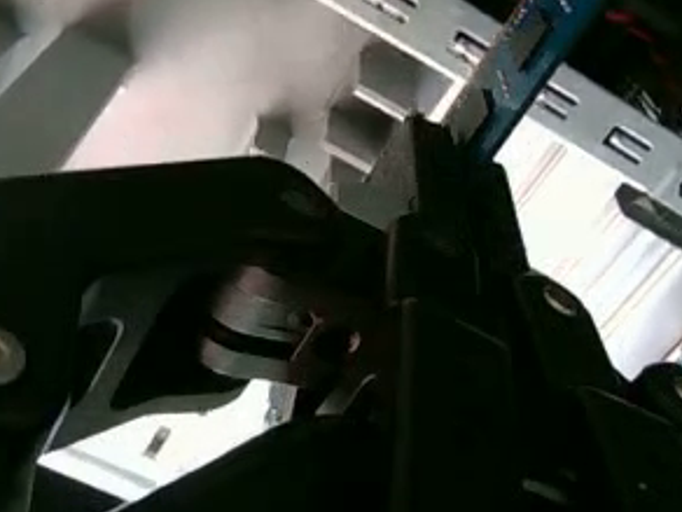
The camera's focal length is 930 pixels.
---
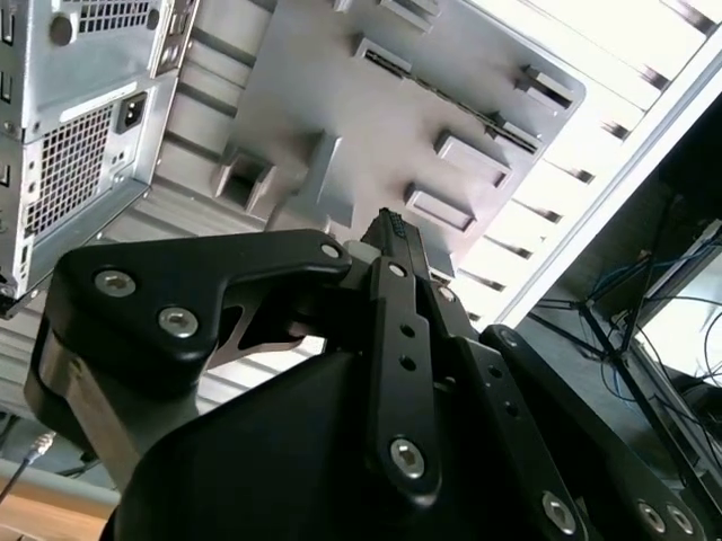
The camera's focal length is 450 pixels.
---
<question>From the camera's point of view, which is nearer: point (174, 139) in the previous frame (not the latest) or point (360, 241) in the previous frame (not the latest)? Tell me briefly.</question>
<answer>Point (360, 241) in the previous frame (not the latest), I think.</answer>
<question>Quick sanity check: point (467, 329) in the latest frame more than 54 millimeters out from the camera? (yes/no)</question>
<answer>Yes</answer>
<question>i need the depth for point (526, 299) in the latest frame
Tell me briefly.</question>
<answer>Maybe 418 millimeters.</answer>
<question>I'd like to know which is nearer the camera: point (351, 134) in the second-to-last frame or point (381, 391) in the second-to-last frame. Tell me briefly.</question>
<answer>point (381, 391) in the second-to-last frame</answer>
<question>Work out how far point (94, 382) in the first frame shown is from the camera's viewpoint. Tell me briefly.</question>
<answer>Around 99 millimeters.</answer>
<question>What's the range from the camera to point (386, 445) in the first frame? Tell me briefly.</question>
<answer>Roughly 85 millimeters.</answer>
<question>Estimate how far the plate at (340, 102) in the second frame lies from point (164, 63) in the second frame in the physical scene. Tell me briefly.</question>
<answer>Around 118 millimeters, point to point.</answer>
